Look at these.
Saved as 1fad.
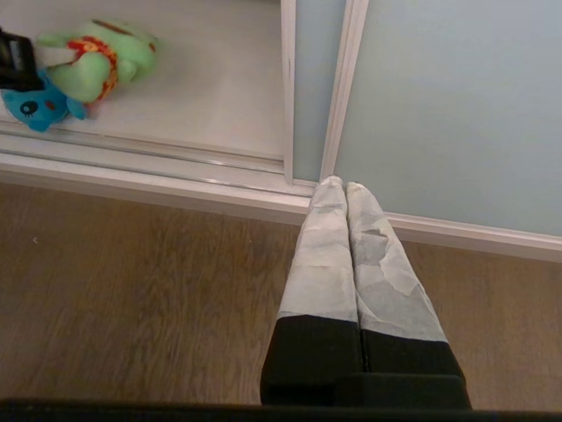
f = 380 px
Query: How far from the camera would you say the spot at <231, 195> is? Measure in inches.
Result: around 29.1 in
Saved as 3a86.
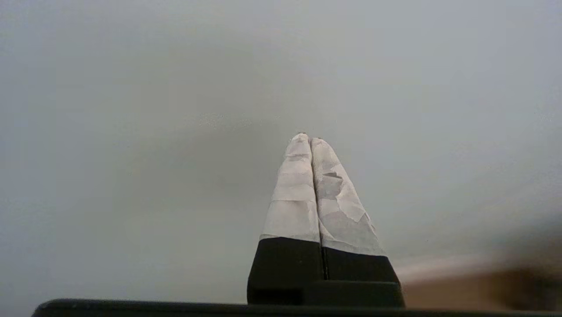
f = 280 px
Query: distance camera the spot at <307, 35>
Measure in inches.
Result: around 9.5 in
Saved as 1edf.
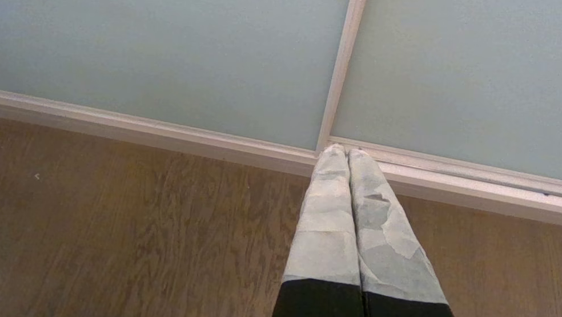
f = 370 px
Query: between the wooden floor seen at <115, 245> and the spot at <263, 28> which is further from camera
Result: the wooden floor seen at <115, 245>
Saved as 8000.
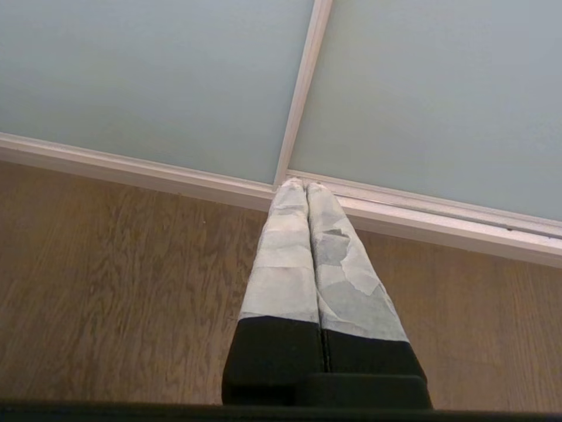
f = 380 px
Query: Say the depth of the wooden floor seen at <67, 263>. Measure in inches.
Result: around 27.6 in
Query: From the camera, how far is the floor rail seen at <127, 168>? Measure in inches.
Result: around 29.1 in
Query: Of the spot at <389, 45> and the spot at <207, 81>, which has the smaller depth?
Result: the spot at <389, 45>
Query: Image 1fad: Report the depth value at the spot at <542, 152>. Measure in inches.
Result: around 19.6 in
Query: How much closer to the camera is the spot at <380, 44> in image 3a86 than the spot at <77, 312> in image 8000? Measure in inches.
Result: 16.0 in
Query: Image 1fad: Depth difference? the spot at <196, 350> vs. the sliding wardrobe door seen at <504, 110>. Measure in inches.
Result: around 9.9 in
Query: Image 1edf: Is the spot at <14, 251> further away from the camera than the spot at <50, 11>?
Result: yep
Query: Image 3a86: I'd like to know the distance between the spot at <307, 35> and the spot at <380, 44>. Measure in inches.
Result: around 2.8 in
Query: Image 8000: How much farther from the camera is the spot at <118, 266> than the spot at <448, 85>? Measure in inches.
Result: around 9.9 in
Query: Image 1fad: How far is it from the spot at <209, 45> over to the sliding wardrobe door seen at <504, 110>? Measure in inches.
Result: around 26.3 in
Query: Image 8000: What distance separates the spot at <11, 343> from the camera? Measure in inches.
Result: around 24.8 in
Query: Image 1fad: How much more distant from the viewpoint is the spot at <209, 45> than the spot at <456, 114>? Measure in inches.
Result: around 16.5 in
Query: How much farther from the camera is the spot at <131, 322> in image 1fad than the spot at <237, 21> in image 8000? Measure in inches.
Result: 12.3 in
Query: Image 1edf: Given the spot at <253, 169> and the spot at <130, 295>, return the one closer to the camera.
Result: the spot at <130, 295>
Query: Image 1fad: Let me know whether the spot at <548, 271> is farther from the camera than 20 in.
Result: yep
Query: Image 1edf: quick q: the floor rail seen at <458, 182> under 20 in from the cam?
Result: nope
